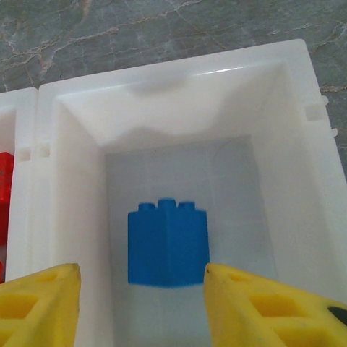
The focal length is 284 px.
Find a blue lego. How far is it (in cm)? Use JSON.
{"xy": [166, 244], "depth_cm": 13.7}
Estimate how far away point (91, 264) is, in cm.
14.8
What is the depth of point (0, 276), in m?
0.16
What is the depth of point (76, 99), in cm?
12.9
